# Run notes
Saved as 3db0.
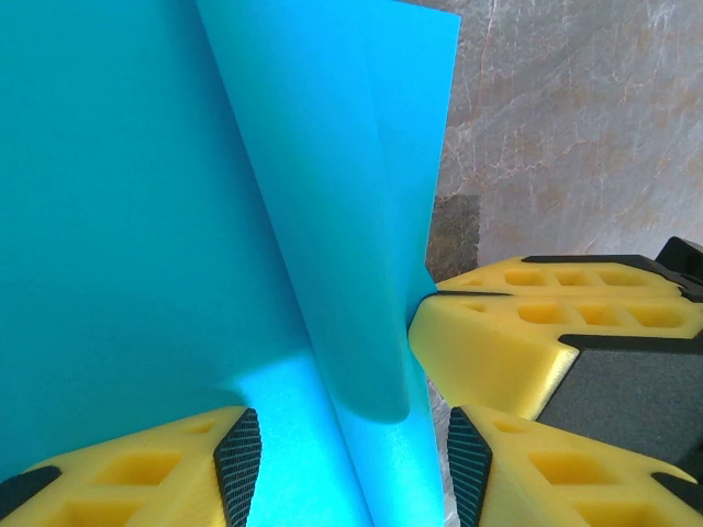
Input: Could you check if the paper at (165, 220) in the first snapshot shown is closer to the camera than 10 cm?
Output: Yes.
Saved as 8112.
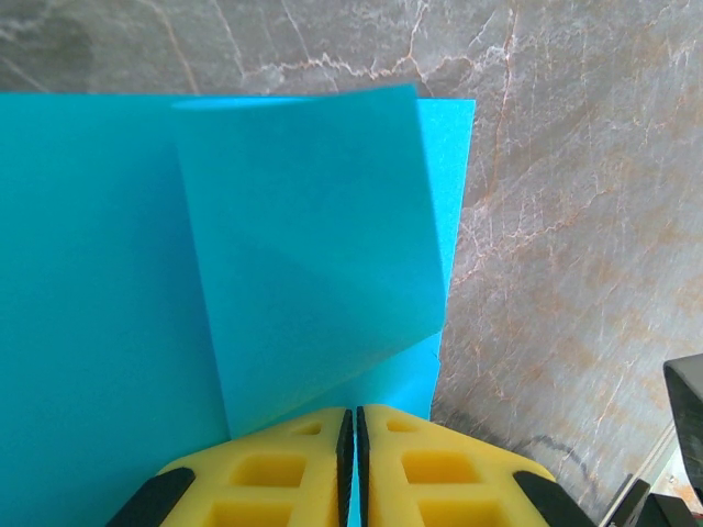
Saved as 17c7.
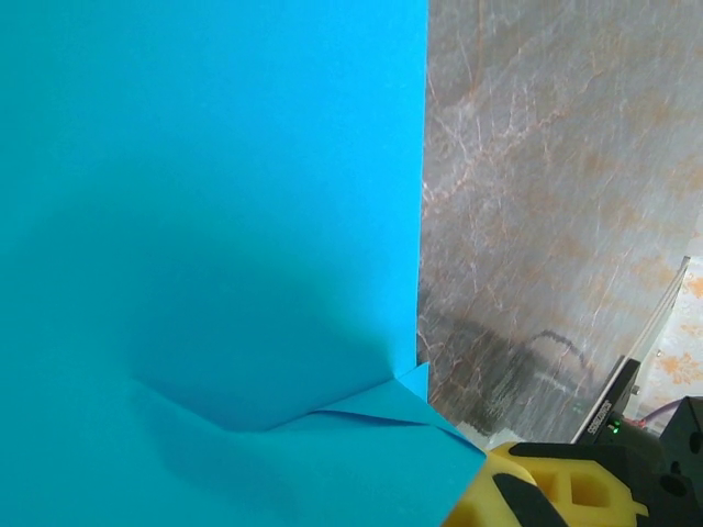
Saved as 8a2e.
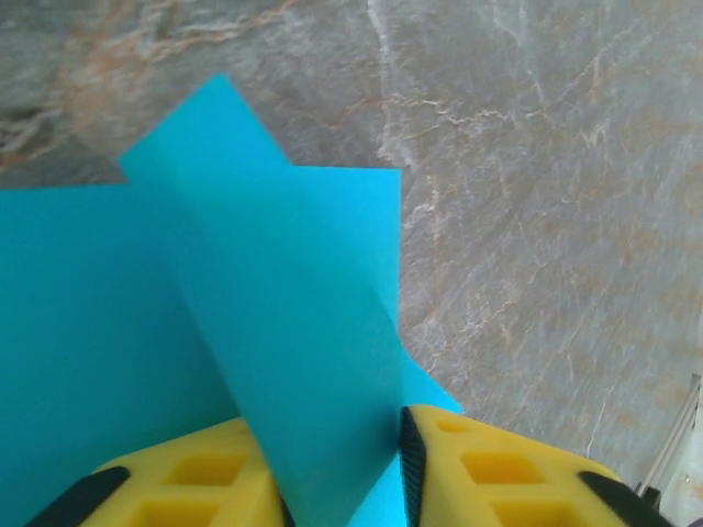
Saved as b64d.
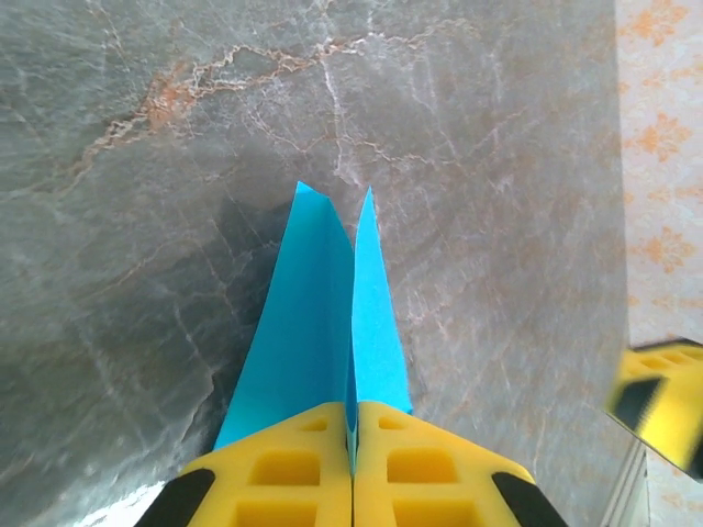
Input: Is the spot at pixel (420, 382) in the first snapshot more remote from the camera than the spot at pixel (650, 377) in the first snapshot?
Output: Yes.
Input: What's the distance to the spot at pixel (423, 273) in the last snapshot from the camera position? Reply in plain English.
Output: I'd estimate 19.5 cm.
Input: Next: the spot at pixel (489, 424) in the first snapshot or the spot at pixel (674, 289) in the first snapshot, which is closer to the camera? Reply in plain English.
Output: Pretty sure it's the spot at pixel (489, 424) in the first snapshot.
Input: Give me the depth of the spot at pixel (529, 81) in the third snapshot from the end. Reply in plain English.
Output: 10.7 cm, roughly.
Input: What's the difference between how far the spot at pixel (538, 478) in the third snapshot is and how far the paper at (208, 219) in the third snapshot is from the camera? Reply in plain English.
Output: Roughly 7.7 cm.
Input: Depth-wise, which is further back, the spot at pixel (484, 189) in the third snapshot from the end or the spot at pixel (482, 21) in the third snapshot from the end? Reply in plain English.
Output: The spot at pixel (484, 189) in the third snapshot from the end is more distant.
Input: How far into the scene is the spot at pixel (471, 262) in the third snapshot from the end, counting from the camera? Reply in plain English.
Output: Somewhere near 11.5 cm.
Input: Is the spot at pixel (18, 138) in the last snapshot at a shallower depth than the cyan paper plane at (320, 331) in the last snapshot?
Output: Yes.
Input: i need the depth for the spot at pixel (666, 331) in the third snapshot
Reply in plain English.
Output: Roughly 61.0 cm from the viewpoint.
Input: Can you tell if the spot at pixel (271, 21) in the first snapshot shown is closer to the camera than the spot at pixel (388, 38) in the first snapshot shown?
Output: Yes.
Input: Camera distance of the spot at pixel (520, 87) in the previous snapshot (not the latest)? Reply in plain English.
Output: About 14.6 cm.
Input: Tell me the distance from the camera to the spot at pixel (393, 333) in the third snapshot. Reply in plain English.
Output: I'd estimate 9.7 cm.
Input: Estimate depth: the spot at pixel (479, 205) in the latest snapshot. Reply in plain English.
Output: Looks like 23.6 cm.
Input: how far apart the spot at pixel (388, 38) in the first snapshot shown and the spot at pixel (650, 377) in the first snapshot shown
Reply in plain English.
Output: Close to 8.5 cm.
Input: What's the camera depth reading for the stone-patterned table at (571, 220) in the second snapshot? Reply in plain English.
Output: Roughly 14.4 cm from the viewpoint.
